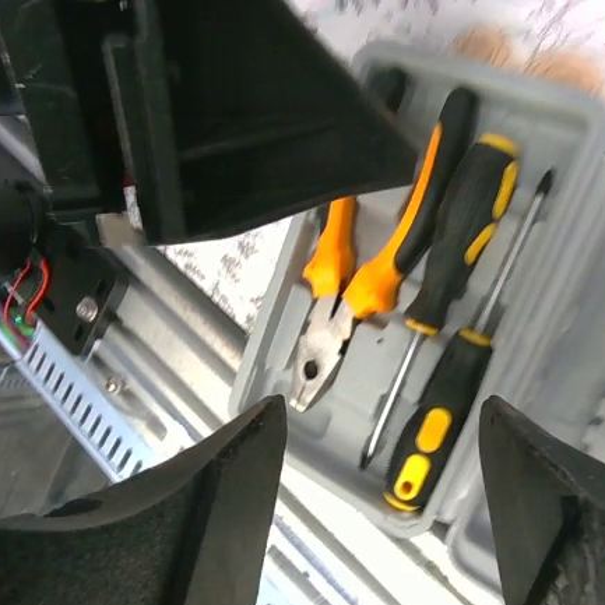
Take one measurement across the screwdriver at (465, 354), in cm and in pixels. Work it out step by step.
Real size ≈ 16.0 cm
Opposite edges: (397, 507), (550, 169)
Size in the image = √((550 - 397)² + (507 - 169)²) = 371 px
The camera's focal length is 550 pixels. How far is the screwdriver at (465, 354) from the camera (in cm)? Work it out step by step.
Distance = focal length · real size / size in the image = 550 · 16.0 / 371 = 23.7 cm
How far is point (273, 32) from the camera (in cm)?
12.6
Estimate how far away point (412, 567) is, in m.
0.270
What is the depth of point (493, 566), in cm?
23.4
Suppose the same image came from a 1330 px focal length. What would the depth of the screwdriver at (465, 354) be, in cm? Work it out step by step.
Distance = focal length · real size / size in the image = 1330 · 16.0 / 371 = 57.4 cm
